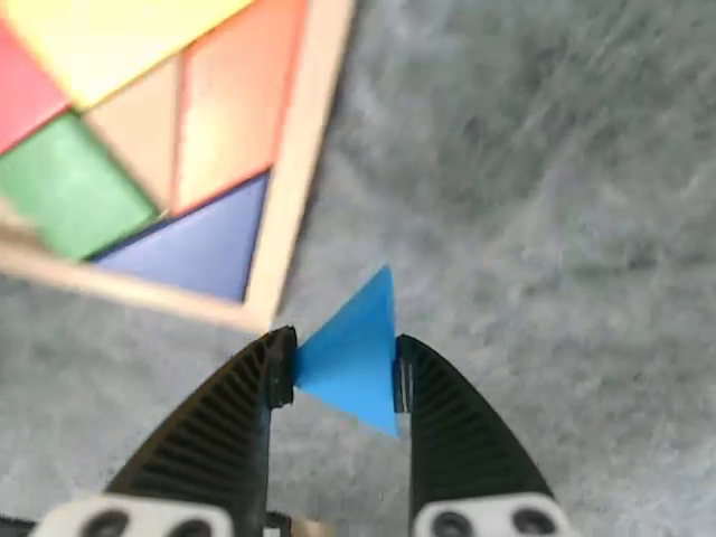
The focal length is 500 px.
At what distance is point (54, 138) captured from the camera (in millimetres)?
138

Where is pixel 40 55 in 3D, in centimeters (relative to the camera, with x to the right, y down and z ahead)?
(-8.3, -5.4, 12.7)

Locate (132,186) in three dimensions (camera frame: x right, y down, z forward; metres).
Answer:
(-0.068, -0.024, 0.146)

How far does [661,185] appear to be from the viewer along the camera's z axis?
0.486 feet

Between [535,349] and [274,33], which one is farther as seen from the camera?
[535,349]

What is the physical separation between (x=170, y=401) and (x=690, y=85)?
0.207m

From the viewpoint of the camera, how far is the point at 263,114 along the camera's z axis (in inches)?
5.26

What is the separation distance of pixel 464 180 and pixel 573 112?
0.034m

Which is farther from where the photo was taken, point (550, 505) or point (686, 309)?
point (686, 309)

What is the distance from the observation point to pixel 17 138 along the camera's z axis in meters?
0.139

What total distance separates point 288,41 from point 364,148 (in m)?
0.035

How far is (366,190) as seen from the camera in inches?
6.01

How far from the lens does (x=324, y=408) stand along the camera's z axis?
20.6cm

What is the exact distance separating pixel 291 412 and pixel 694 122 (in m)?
0.171

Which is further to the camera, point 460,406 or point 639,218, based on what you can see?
point 639,218

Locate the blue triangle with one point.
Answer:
(349, 360)

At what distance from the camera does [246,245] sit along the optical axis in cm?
15.7

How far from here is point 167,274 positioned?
16.2 cm
